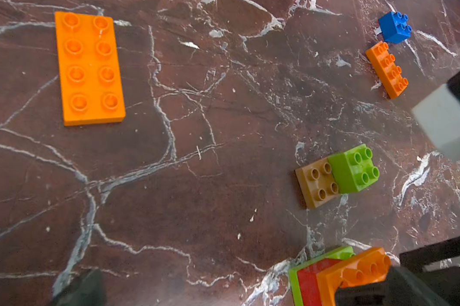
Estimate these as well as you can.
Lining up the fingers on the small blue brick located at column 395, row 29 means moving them two hundred millimetres right and twelve millimetres up.
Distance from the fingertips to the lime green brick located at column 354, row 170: one hundred seventy-three millimetres.
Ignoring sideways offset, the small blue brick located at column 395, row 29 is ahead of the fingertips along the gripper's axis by three hundred twenty-four millimetres.
